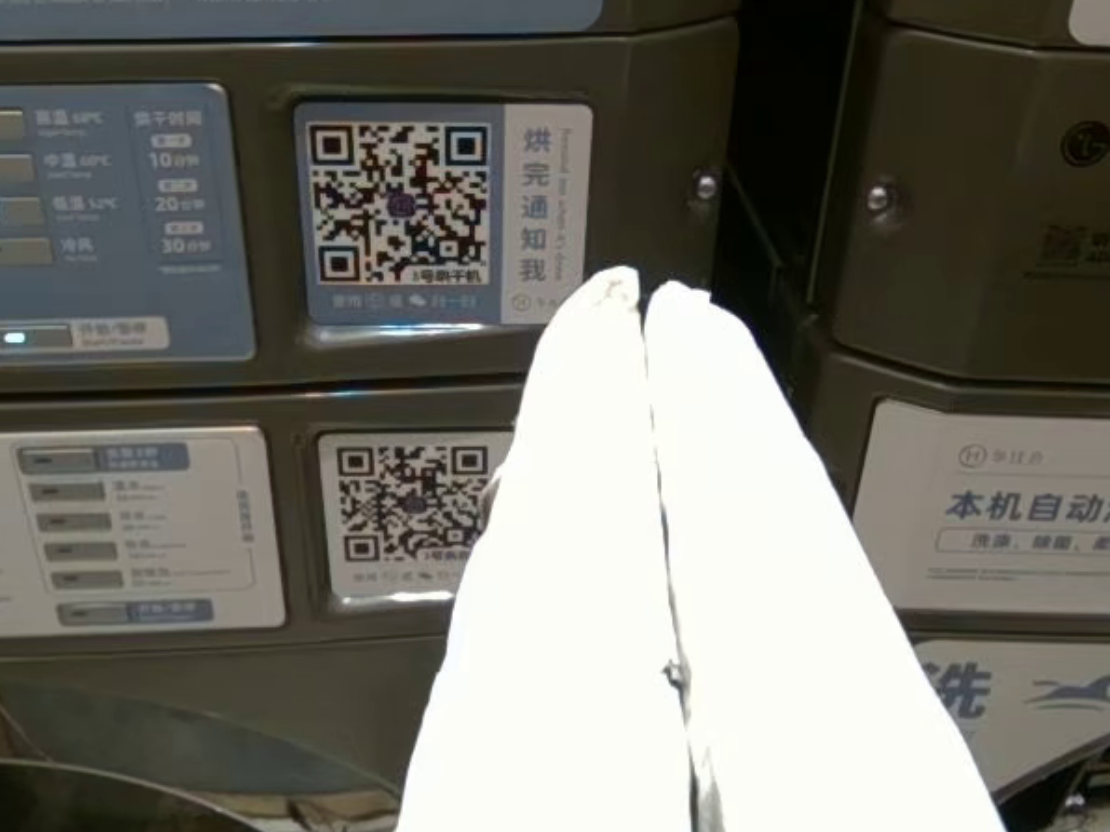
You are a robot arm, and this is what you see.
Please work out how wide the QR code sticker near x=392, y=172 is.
The QR code sticker near x=392, y=172: about 6.0 centimetres.
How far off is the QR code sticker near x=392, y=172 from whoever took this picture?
Roughly 42.3 centimetres from the viewpoint.
